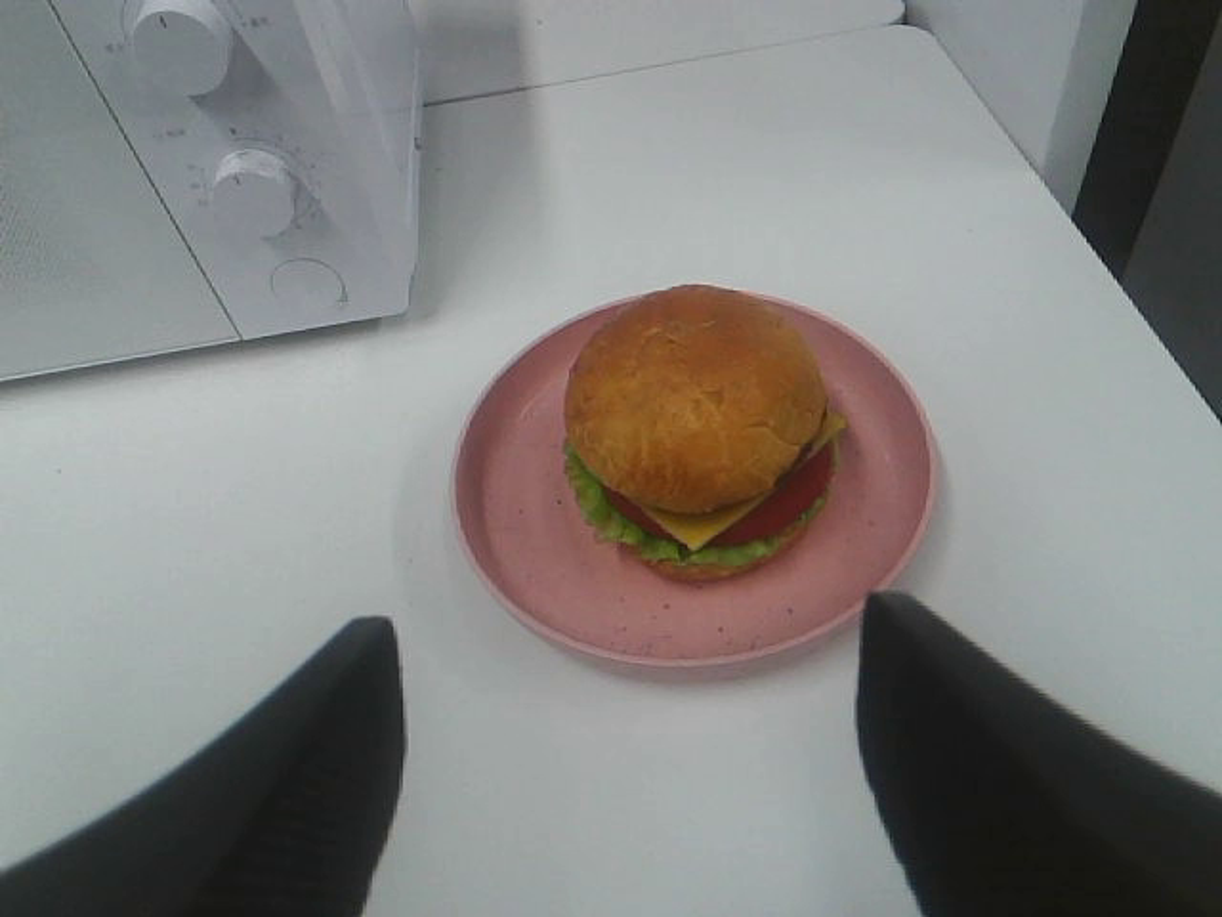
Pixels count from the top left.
- If the camera's far clipping plane were pulled steadily inward, which of the burger or the round button @ (308, 285) would get clipped first?
- The round button.
- Pushing the knob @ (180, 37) leftward: does that bring it nearer the image centre?
- No.
- If we keep only the pixel columns to the left of the round button @ (308, 285)'s center, is the burger's center kept?
- No.
- If held right in front of the wrist camera, which would block less of the view, the burger or the round button @ (308, 285)?
- The round button.
- Dragging the mouse pointer from the knob to the burger in this image, which way would it move, right or left?
- Right.
- Would the round button @ (308, 285) take up more room on the table than the burger?
- No.
